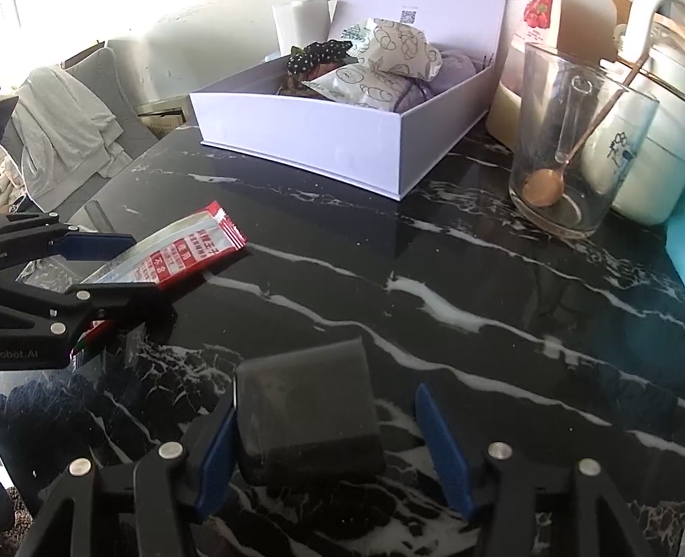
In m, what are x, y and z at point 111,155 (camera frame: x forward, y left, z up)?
(0.720, 0.651, 0.365)

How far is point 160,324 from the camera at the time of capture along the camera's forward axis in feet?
0.523

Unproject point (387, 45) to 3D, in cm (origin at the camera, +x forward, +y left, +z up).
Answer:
(24.6, -4.3, 21.5)

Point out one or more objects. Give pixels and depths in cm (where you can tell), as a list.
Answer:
- dark grey box (309,410): 9.5 cm
- glass mug (571,154)
- white kettle (651,143)
- packet (176,255): 17.6 cm
- black marble table (443,293): 16.0 cm

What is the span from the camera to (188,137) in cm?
32.6

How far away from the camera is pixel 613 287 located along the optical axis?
15.3 centimetres

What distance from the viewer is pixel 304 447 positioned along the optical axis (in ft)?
0.290

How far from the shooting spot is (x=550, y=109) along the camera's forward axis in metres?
0.134

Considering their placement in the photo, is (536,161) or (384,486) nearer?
(384,486)

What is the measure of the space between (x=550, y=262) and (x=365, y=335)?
12.2cm

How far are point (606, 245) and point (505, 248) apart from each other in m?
0.091

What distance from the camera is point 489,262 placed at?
0.563 feet

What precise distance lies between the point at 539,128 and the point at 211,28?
847 millimetres

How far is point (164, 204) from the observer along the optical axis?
9.28 inches

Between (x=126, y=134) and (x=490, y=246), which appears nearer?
(x=490, y=246)

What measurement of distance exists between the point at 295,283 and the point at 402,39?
9.92 inches

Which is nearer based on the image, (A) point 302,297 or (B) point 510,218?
(A) point 302,297

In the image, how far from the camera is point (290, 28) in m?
0.357
